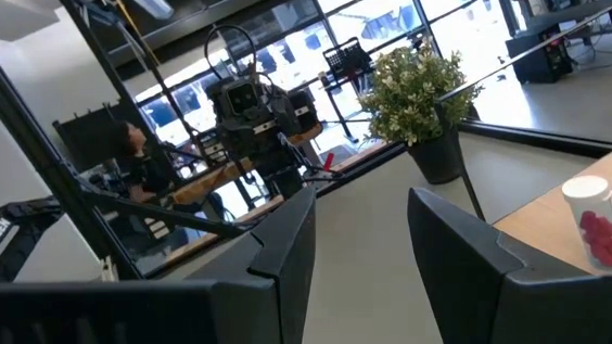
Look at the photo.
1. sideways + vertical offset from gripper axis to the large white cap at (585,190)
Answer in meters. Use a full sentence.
Aligning the claw with the large white cap at (585,190) in gripper coordinates takes 0.149 meters to the right and 0.049 meters down.
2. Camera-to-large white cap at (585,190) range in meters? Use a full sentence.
The large white cap at (585,190) appears at a camera distance of 0.225 meters.
